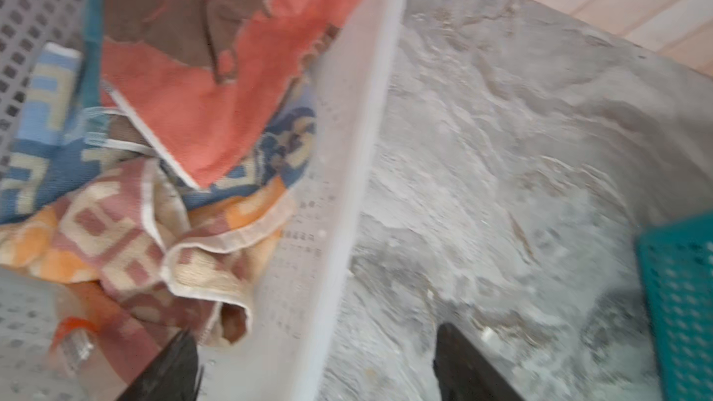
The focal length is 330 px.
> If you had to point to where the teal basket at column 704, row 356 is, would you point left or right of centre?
right
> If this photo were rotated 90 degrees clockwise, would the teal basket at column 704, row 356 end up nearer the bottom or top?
bottom
